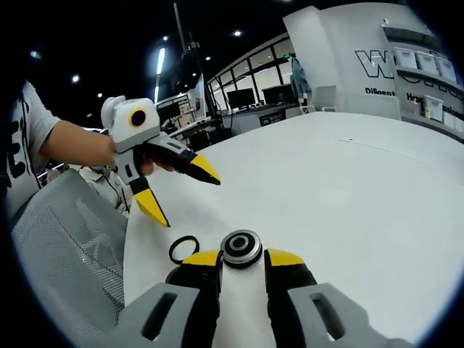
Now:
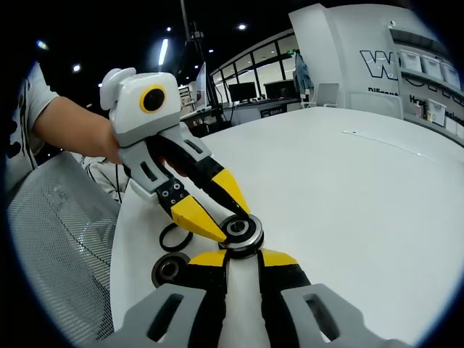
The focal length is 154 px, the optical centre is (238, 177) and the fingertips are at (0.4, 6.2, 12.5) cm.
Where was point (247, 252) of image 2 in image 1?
[248, 263]
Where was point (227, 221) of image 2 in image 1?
[229, 237]
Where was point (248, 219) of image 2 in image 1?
[248, 235]
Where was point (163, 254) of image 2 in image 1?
[174, 266]
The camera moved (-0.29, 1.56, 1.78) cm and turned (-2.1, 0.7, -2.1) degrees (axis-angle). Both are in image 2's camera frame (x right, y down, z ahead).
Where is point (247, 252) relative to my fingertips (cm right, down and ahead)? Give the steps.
Match in image 1: (248, 263)
Lens distortion: too large to triangulate
Depth by eye ≈ 11.6 cm
Right of the camera ≈ 0.7 cm
Down from the camera ≈ 6.1 cm
From the fingertips = (right, down, depth) − fingertips = (0.7, 6.1, 11.6) − (0.4, 6.2, 12.5) = (0.3, -0.1, -0.9) cm
Would the fingertips close on that exact spot? yes
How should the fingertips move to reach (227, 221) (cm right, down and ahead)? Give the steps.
Match in image 1: (229, 237)
Lens distortion: small
Corrected for the turn = (229, 237) rotated by (2.1, -0.7, 2.1) degrees = (225, 230)
Shift in y = 230 − 221 = 9 px, too small to triangulate
Depth by eye ≈ 13.8 cm
Right of the camera = (x − centre x) × depth / focal length = (227 − 238) × 13.8 / 154 = -1.0 cm
Down from the camera = (y − centre y) × depth / focal length = (221 − 177) × 13.8 / 154 = 3.9 cm
From the fingertips = (right, down, depth) − fingertips = (-1.0, 3.9, 13.8) − (0.4, 6.2, 12.5) = (-1.4, -2.3, 1.3) cm
Would the fingertips close on that exact spot? no
